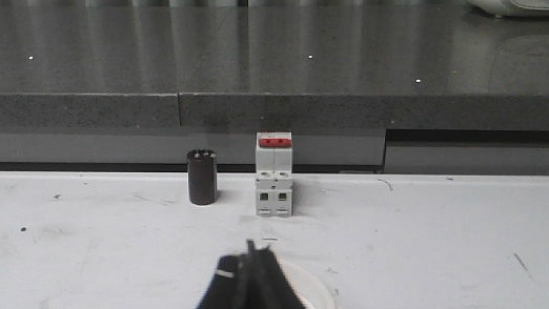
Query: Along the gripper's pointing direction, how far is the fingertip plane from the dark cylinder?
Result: 377mm
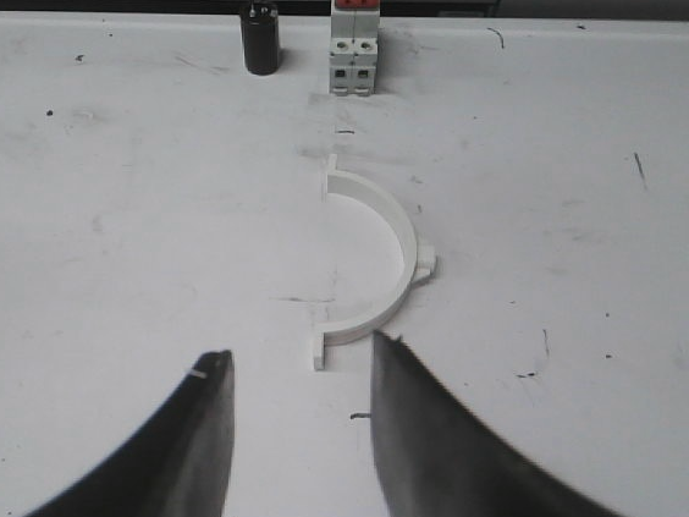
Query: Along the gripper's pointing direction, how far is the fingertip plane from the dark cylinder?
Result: 386mm
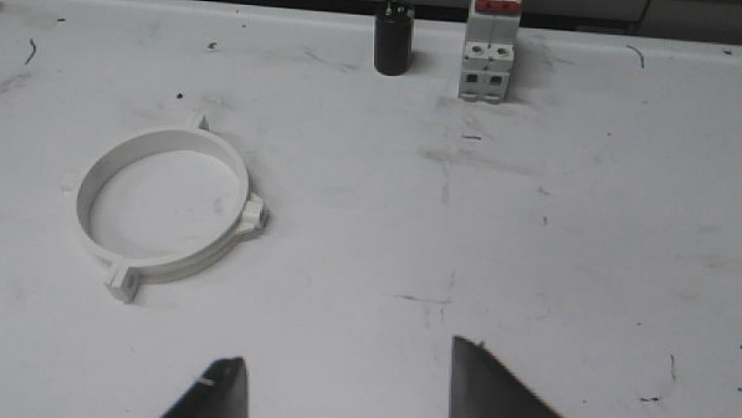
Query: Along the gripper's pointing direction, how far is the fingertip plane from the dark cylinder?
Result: 392mm
